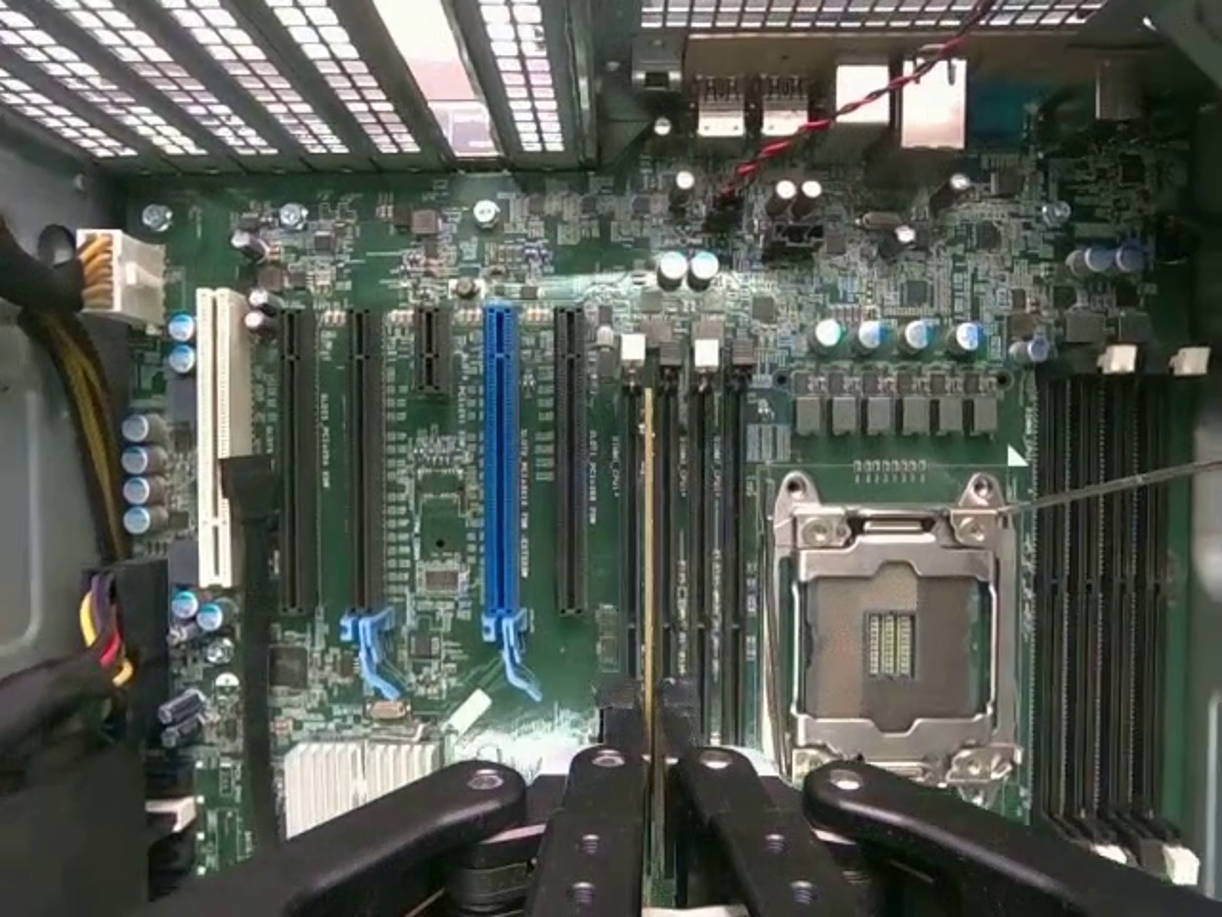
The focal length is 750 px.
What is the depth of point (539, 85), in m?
0.175
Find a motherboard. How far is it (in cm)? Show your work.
Location: (575, 358)
Opposite edges: (130, 528), (1091, 480)
Apparent size = √((1091 - 130)² + (528 - 480)²) = 962 px
Actual size ≈ 28.6 cm
Distance = focal length · actual size / apparent size = 750 · 28.6 / 962 = 22.3 cm
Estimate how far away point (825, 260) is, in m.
0.226
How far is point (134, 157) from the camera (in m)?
0.215
